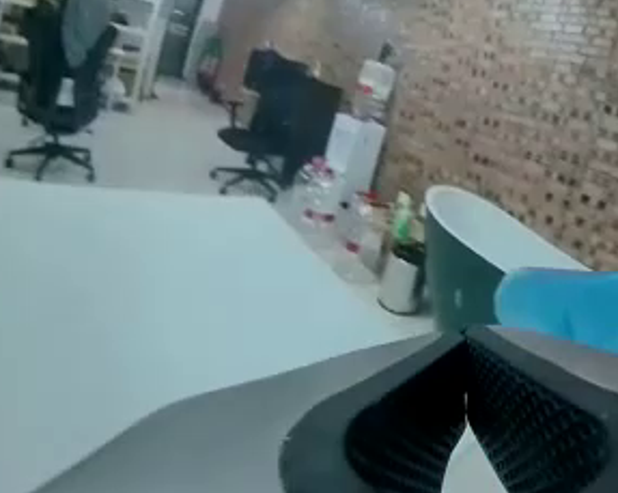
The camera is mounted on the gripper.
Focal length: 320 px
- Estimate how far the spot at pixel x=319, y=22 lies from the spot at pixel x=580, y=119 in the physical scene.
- 126.5 in
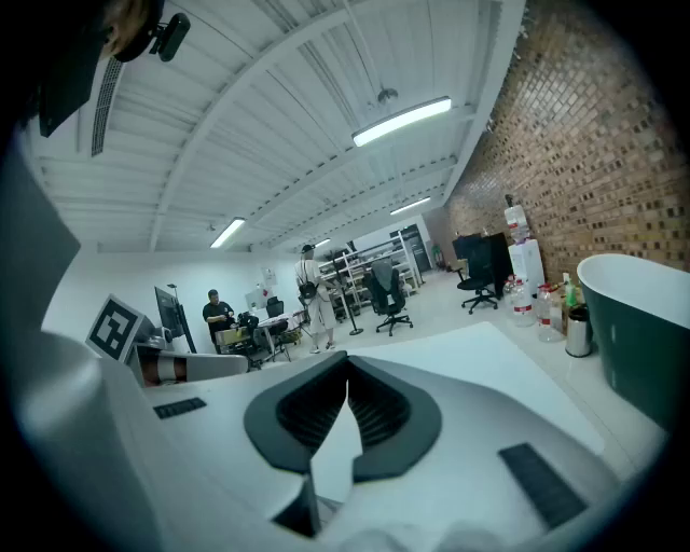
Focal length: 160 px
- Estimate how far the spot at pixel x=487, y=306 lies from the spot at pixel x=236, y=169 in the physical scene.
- 161.0 in
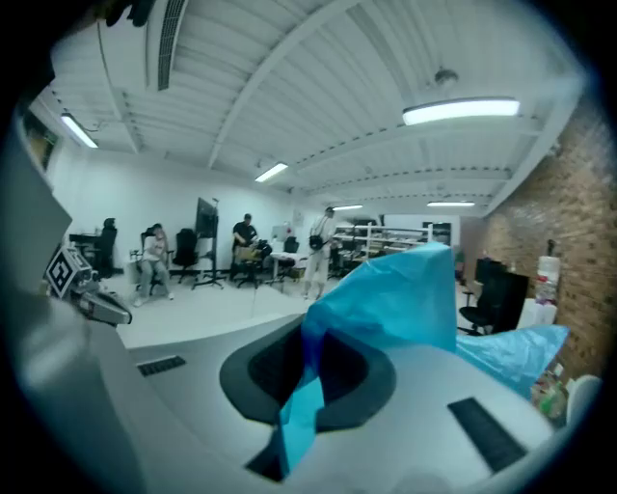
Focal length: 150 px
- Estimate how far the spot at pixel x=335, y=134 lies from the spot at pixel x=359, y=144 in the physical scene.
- 16.2 in
